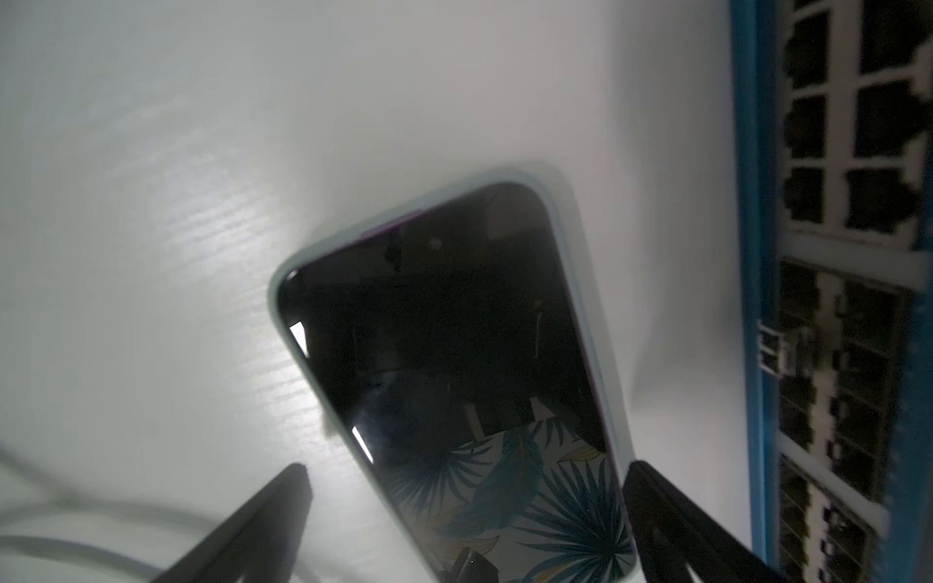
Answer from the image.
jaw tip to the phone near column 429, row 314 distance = 2 in
